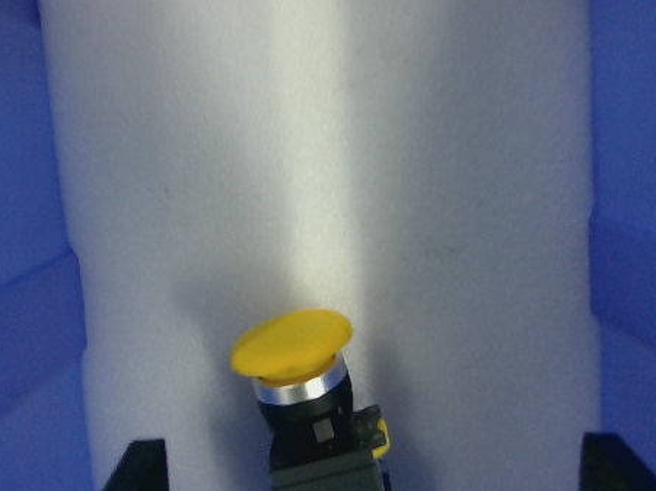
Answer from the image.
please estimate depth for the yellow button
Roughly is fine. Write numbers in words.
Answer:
Twenty centimetres.
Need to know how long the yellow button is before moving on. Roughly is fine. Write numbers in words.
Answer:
Four centimetres.
